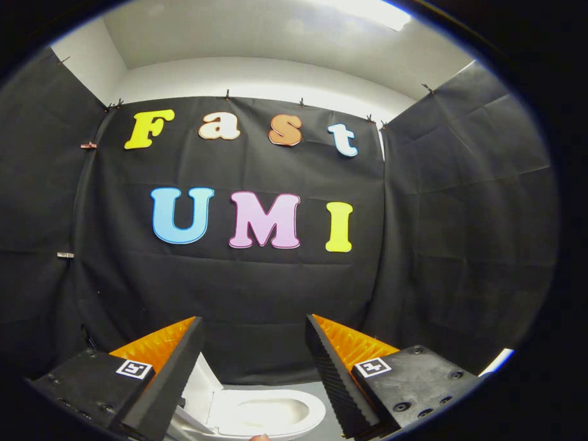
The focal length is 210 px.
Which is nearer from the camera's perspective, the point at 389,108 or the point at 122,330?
the point at 122,330

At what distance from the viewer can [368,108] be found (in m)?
1.581

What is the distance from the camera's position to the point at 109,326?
0.667 m

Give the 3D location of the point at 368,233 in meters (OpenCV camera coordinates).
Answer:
(0.457, 0.084, 1.240)

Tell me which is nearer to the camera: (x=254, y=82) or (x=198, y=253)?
(x=198, y=253)

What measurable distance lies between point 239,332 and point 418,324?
956 millimetres

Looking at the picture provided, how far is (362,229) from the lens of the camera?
4.035 feet

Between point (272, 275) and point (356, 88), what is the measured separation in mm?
2078

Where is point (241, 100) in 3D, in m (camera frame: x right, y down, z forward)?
(-0.308, -0.942, 1.186)

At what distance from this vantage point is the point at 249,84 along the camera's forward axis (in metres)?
1.282

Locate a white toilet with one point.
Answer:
(265, 412)

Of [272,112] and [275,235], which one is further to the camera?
[272,112]

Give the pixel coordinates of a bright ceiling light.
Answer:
(348, 3)

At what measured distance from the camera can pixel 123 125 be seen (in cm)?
92.3

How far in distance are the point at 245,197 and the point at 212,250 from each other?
34.3cm

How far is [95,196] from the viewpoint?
2.593ft

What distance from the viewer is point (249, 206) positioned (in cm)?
103.1

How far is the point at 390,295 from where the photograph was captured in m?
1.103

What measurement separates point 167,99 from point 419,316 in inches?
86.38
